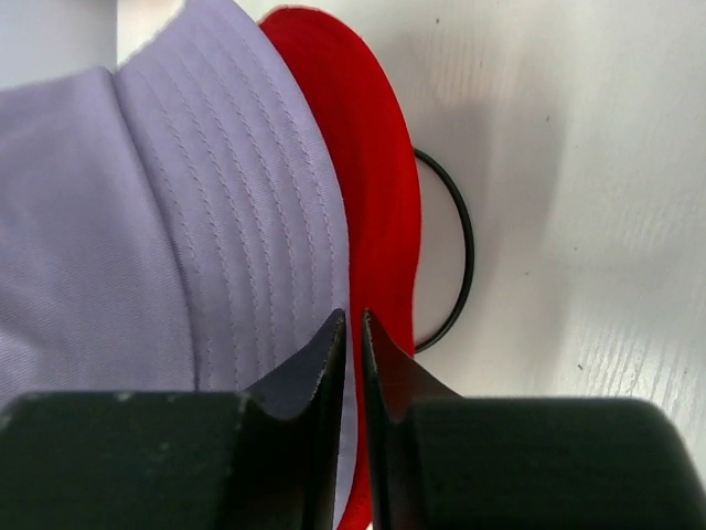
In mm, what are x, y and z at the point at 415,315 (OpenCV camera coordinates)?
(37, 30, 280)

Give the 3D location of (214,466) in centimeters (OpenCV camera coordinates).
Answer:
(-1.1, 1.5, 3.3)

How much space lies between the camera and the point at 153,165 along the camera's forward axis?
131mm

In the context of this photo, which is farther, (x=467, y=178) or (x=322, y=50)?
(x=467, y=178)

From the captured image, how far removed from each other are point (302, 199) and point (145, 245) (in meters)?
0.049

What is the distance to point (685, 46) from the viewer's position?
17.2 centimetres

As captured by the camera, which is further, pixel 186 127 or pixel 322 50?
pixel 322 50

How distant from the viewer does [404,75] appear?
272mm

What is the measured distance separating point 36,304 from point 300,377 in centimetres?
8.3

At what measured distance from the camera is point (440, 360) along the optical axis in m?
0.269

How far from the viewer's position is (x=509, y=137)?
0.227 meters

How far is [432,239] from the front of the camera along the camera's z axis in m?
0.266

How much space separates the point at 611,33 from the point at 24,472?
24.1 centimetres

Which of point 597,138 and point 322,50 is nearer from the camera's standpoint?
point 322,50

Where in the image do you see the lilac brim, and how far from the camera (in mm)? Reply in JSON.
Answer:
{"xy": [166, 221], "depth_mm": 130}

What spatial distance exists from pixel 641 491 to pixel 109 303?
5.11 inches

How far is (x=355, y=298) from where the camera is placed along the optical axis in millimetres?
156

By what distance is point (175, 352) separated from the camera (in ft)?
0.418

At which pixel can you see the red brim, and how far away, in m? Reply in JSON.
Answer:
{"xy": [375, 166], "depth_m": 0.159}
